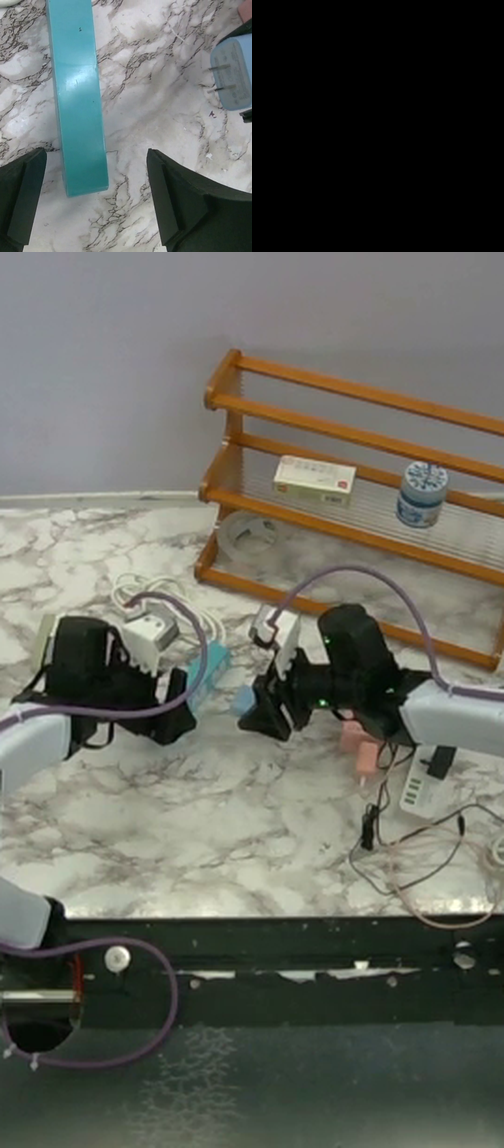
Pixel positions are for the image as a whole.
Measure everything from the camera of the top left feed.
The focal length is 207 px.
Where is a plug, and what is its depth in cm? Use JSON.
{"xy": [232, 76], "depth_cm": 12.0}
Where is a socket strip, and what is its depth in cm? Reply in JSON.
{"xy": [78, 94], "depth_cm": 14.4}
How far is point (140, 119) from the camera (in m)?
0.21
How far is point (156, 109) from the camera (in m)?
0.21
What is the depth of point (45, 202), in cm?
18.5
